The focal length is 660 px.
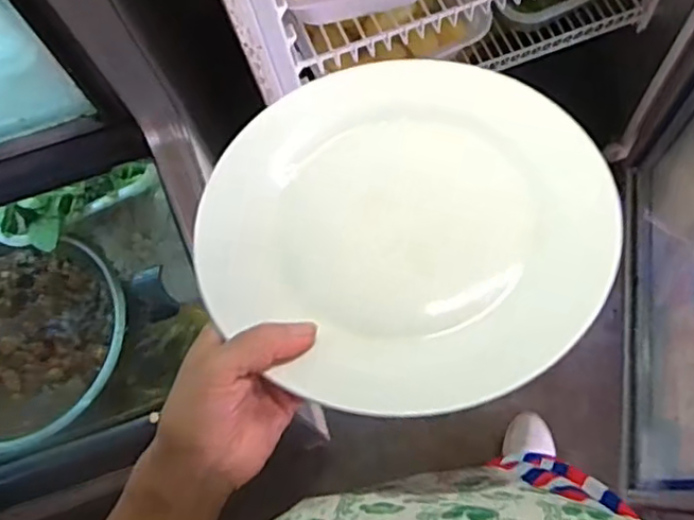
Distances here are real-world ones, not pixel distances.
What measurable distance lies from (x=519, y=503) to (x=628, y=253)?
2.837ft

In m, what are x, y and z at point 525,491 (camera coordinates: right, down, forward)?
(0.099, 0.128, 0.360)

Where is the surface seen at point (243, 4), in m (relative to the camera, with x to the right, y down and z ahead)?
(-0.084, -0.210, 0.543)

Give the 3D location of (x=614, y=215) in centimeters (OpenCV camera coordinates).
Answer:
(15.5, -2.6, 36.8)

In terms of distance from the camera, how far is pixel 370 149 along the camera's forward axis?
43.8 cm

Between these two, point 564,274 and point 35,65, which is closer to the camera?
point 564,274

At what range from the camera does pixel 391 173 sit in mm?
428

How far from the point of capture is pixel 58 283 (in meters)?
1.063

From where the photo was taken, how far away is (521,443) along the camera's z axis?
133.2cm

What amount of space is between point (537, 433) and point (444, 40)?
0.839m

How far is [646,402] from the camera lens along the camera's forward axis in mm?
1009

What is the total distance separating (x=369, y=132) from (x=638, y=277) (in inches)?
31.32

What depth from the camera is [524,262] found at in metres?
0.375

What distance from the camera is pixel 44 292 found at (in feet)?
3.491

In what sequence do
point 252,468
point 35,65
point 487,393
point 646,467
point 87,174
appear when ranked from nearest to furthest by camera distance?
point 487,393 < point 252,468 < point 35,65 < point 87,174 < point 646,467

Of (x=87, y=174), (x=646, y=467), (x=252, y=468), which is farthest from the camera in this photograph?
(x=646, y=467)

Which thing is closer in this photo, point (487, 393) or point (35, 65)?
point (487, 393)

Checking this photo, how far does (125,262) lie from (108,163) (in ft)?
0.658

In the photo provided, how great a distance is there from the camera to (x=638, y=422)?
1009mm

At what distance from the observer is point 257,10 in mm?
556

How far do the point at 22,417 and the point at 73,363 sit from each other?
0.098 m

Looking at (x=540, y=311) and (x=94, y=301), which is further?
(x=94, y=301)

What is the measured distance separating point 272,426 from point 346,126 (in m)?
0.201
